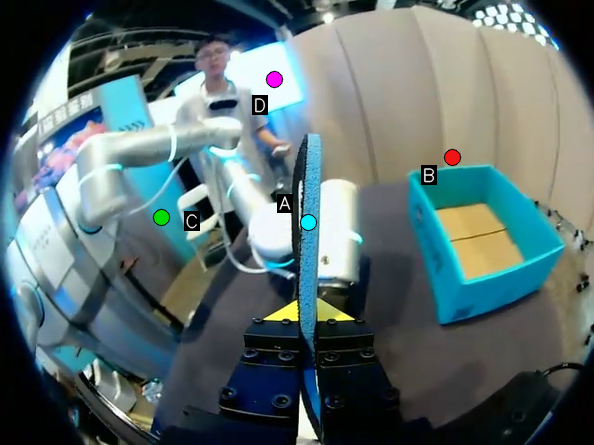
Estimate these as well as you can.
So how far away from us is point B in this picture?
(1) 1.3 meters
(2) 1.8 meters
(1) 1.3 meters
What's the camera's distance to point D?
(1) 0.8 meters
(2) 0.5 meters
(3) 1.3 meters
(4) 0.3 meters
(3) 1.3 meters
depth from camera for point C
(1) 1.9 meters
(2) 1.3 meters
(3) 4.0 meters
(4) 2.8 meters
(1) 1.9 meters
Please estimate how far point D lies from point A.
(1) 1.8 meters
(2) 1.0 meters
(1) 1.8 meters
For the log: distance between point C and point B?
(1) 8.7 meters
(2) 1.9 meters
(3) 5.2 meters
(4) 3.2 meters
(4) 3.2 meters
